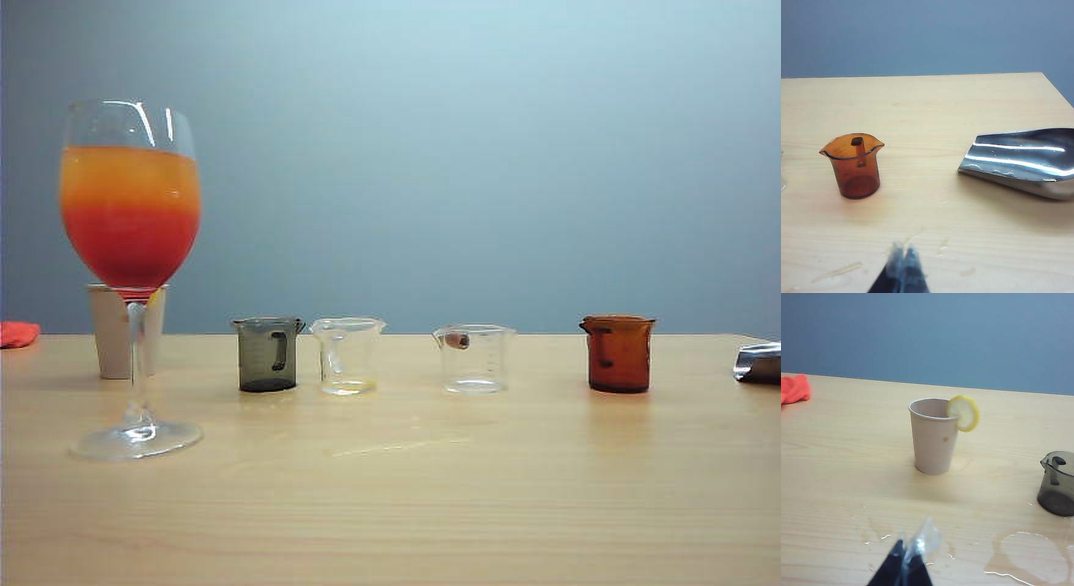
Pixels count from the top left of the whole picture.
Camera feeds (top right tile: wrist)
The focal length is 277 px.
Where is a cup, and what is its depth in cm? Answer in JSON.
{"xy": [855, 165], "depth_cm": 30.5}
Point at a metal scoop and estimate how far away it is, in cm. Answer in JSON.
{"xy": [1037, 161], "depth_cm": 34.7}
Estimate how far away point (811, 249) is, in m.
0.272
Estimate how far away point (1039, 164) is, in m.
0.343
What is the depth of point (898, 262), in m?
0.255
